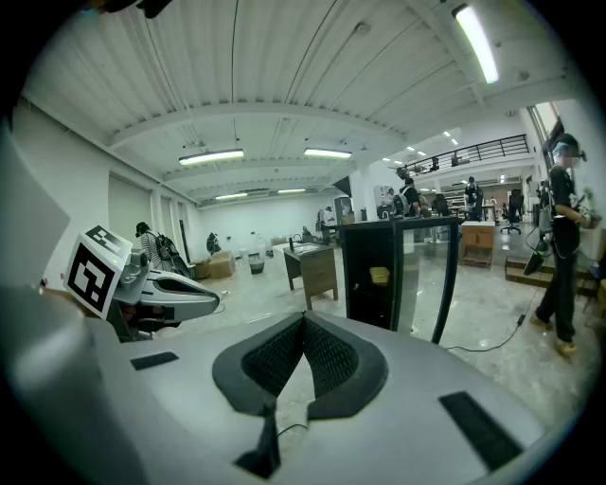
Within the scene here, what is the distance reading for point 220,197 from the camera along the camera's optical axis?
4735 mm

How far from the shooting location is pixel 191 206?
4.528 meters

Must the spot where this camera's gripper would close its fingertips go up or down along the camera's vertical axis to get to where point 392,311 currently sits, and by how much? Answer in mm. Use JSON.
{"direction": "down", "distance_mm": 302}

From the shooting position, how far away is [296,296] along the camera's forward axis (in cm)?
219.8

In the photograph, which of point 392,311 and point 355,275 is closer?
point 392,311

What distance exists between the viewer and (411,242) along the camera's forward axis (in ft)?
1.872

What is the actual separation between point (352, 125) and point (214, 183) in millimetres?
4247

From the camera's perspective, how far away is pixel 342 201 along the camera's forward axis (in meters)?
5.681

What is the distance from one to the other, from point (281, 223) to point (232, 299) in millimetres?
3953

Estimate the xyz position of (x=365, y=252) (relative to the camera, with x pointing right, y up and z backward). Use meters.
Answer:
(0.415, -0.069, -0.923)

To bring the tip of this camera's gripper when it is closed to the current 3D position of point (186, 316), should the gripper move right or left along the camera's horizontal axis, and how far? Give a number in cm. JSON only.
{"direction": "left", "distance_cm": 14.7}

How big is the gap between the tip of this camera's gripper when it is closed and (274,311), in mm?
1986

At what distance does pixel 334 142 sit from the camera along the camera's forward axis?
9.513 feet

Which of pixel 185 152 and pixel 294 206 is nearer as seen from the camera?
pixel 185 152

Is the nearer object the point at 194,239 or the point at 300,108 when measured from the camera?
the point at 300,108

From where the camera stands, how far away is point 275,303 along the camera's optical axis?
6.690 ft

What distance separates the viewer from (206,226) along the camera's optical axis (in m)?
5.133

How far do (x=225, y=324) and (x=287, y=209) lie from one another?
4.853 metres

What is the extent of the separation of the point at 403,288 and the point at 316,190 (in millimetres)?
5918

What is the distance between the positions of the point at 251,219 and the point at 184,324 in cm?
454.8

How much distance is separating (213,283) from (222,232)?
279.7cm

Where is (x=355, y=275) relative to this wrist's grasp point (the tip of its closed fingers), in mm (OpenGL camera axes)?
(356, -173, -831)

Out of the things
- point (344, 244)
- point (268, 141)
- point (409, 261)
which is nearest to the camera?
point (409, 261)

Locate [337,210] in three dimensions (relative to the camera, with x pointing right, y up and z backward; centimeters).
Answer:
(135.6, 129.0, -572.5)

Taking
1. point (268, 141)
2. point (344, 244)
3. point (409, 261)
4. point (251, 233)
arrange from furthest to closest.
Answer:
point (251, 233) > point (268, 141) > point (344, 244) > point (409, 261)

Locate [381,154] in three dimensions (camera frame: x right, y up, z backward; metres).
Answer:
(2.187, 2.496, -3.444)

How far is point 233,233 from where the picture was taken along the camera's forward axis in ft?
17.805
